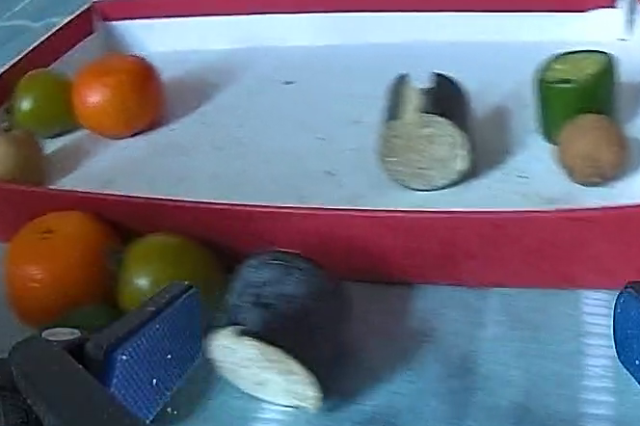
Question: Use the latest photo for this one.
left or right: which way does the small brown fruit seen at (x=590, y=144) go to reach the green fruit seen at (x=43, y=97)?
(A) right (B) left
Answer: (B)

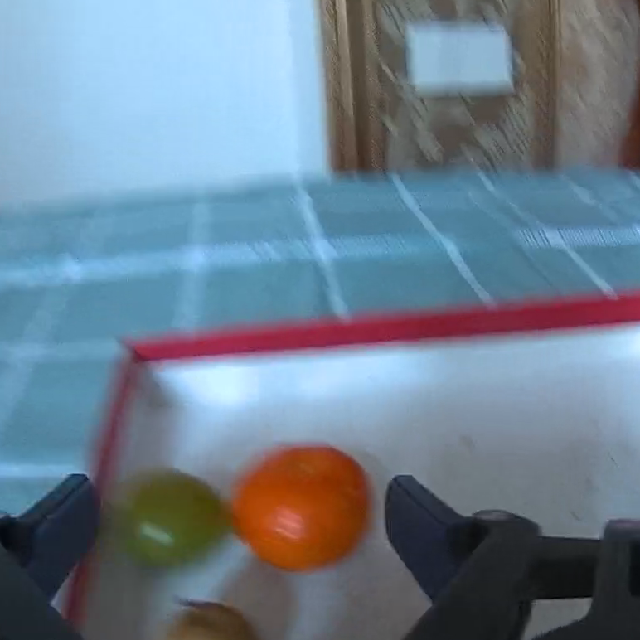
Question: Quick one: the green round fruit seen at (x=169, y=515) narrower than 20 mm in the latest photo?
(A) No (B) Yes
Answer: (A)

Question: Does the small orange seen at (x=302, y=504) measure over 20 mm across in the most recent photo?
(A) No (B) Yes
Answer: (B)

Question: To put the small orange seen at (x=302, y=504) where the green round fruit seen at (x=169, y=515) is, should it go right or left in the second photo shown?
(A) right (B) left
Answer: (B)

